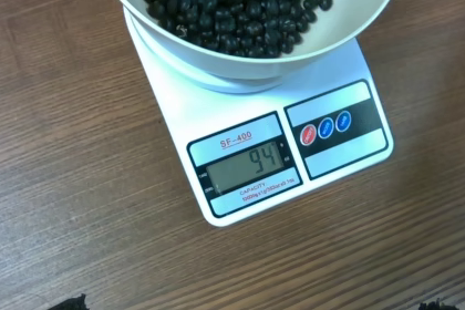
Grasp planning: width of the display?
1.9 centimeters
How long would the display be if I held it up to a ruler?
5.0 centimeters
